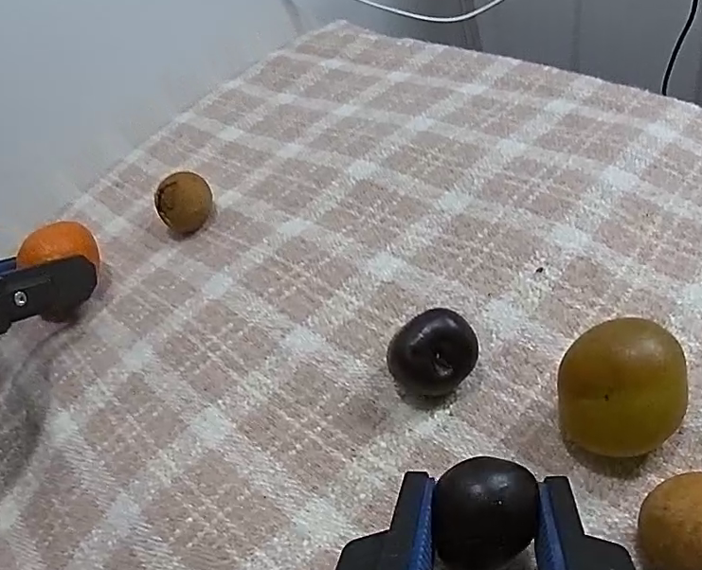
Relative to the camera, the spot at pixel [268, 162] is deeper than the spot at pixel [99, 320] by 4.7 centimetres.
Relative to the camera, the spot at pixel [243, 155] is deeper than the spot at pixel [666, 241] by 11.5 centimetres.
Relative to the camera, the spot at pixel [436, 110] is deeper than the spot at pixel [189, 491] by 10.9 centimetres.
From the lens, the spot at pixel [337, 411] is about 16.4 centimetres away.
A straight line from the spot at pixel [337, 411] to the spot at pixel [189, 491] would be 5.0 centimetres long.
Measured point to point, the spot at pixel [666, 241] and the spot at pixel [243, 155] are 20.2 centimetres apart.
